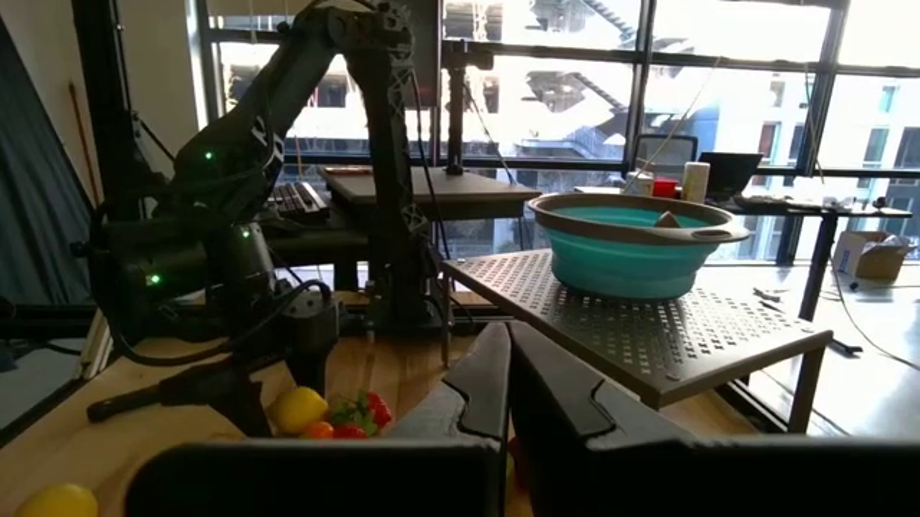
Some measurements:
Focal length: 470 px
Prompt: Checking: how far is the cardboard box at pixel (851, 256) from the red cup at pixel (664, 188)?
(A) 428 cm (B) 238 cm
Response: B

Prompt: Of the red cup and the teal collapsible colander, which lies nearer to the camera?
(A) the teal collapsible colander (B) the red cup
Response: A

